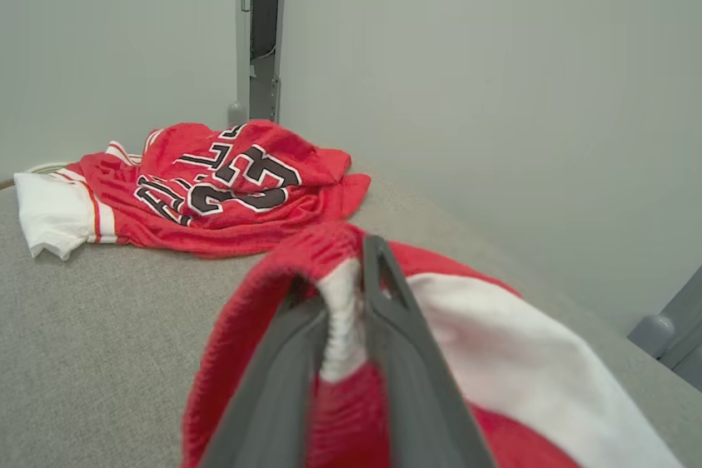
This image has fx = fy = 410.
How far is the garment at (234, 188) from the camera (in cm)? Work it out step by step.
Physical span ≈ 31.3 cm
Edge pixels: (18, 196), (368, 184)
Span in pixels = √((368 - 18)² + (196 - 184)²) = 350 px
Depth = focal length × physical span / span in pixels = 410 × 31.3 / 350 = 36.7 cm
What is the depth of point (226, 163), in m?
0.338
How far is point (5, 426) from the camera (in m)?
0.210
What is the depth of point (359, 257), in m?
0.091
